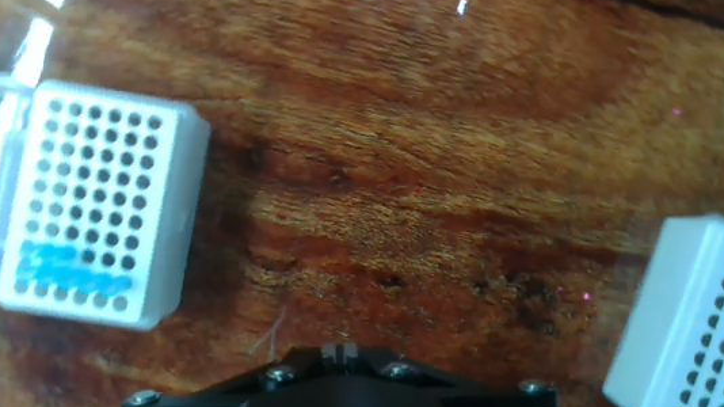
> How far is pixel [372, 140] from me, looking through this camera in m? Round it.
0.38 m
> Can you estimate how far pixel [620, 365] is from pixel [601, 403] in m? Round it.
0.03 m
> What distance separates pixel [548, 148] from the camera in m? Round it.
0.38 m
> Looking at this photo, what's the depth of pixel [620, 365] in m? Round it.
0.37 m
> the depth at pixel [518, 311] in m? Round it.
0.38 m
